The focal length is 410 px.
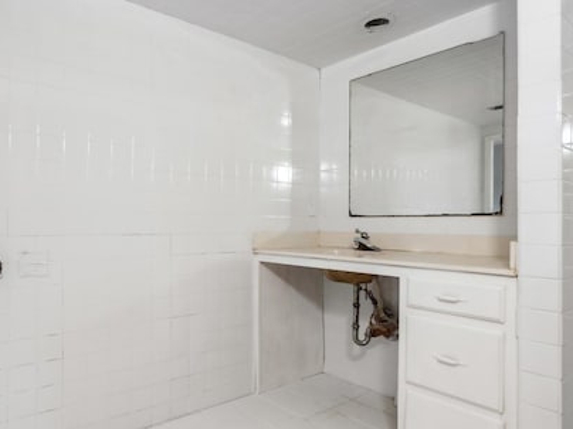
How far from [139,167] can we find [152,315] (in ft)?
2.46

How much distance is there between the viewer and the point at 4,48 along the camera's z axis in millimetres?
1584

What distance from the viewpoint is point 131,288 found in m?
1.94

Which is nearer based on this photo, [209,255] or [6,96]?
[6,96]

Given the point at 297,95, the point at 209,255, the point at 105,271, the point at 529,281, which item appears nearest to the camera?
the point at 529,281

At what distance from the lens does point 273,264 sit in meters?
2.58

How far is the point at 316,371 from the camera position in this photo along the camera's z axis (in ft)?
9.43

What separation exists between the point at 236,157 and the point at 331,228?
2.92ft

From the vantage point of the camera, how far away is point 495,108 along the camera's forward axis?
2246mm

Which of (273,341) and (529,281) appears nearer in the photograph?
(529,281)

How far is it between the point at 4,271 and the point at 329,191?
204 cm

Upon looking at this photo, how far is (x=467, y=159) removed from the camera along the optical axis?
2.33 meters

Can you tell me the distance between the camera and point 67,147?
5.73ft

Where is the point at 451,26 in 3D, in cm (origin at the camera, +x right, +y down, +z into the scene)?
(87, -101, 237)

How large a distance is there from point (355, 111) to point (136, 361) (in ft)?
6.68

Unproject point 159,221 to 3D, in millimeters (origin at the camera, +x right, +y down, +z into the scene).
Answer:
(-660, 37, 2063)

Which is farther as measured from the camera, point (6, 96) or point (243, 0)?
point (243, 0)

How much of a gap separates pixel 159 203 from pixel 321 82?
1.57 meters

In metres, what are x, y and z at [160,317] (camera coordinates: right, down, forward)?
(-0.65, 0.54, 2.05)

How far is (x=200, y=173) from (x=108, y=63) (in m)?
0.71

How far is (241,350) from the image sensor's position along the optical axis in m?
2.43

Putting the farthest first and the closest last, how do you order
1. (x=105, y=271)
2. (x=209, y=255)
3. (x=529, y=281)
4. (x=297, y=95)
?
1. (x=297, y=95)
2. (x=209, y=255)
3. (x=105, y=271)
4. (x=529, y=281)

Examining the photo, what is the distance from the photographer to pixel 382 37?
2.54 meters
